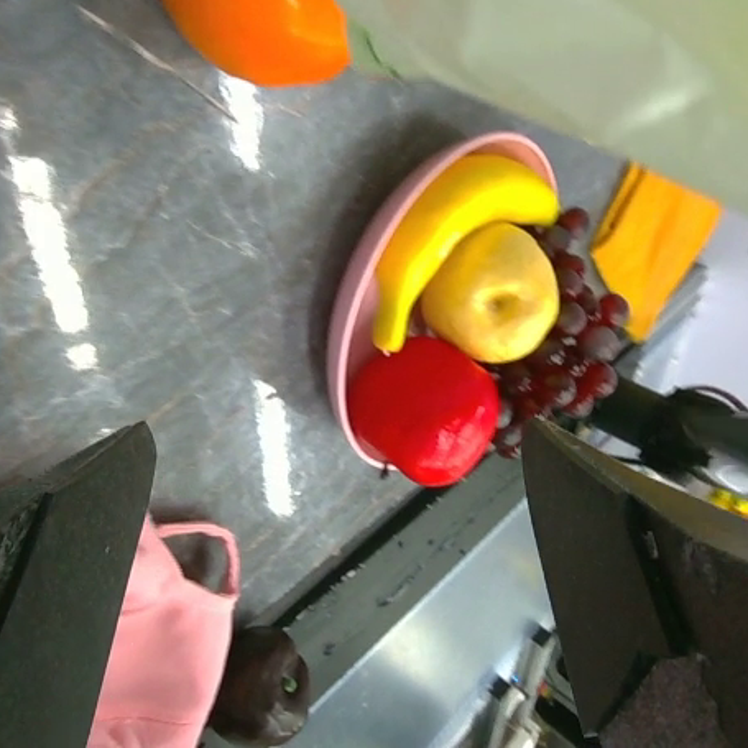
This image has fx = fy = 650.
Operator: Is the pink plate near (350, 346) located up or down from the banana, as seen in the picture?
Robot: Down.
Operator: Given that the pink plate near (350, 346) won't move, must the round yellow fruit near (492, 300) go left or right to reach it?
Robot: Left.
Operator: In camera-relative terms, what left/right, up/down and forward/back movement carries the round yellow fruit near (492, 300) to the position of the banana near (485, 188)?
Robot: Left by 0.6cm; up by 5.3cm; back by 1.1cm.
